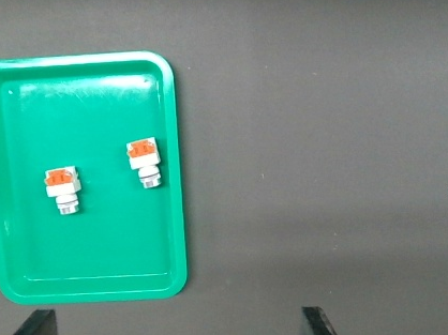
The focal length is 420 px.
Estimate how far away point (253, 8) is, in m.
0.542
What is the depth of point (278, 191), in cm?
57.7
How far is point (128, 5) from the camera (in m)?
0.544
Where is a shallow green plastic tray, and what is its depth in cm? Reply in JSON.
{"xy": [49, 112], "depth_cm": 56.7}
